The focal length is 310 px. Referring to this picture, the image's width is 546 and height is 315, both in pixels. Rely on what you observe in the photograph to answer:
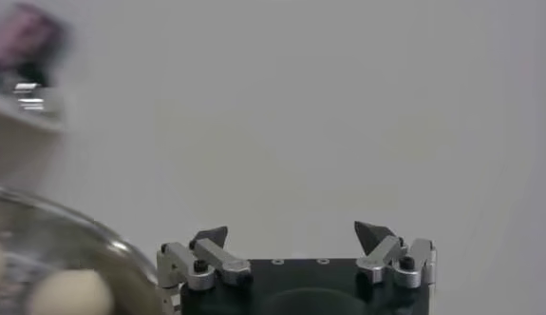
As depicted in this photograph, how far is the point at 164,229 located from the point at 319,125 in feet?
1.26

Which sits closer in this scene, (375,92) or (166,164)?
(375,92)

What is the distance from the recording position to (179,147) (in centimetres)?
71.0

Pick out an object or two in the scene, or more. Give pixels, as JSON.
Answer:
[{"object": "baozi", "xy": [66, 296]}]

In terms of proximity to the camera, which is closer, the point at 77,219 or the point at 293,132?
the point at 77,219

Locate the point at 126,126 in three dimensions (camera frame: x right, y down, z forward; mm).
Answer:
(-370, -79, 795)

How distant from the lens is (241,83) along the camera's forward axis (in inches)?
28.11

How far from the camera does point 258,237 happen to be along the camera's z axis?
58.3 centimetres

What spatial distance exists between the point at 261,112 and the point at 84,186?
484 millimetres

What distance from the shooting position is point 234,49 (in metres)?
0.76

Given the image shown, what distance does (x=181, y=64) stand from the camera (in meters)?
0.80

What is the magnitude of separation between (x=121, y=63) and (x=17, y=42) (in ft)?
1.64

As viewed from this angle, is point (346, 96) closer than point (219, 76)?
Yes

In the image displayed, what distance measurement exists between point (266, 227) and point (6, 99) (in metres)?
0.76

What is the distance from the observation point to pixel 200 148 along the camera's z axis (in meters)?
0.69

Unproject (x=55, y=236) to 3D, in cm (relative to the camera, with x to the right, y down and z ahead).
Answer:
(-26.9, 9.7, 38.8)

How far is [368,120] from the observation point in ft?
1.93

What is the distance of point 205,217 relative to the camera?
2.071 feet
